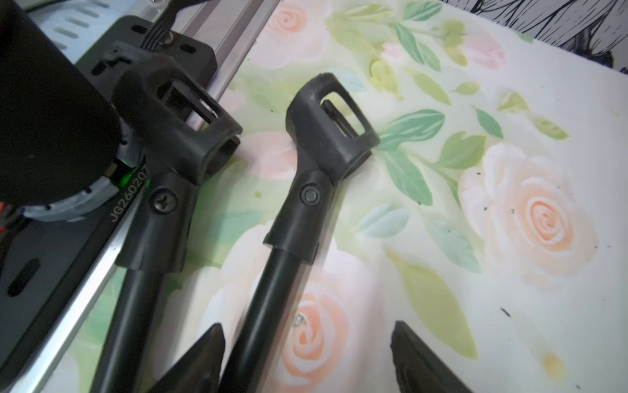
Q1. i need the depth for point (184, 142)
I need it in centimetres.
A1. About 9.7 cm from the camera.

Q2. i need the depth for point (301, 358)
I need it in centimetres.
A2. About 10.7 cm from the camera.

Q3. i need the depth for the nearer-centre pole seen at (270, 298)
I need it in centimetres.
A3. About 9.9 cm from the camera.

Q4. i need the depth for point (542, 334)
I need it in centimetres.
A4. About 12.6 cm from the camera.

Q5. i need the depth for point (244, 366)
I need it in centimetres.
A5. About 9.2 cm from the camera.

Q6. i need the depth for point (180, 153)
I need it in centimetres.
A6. About 9.8 cm from the camera.

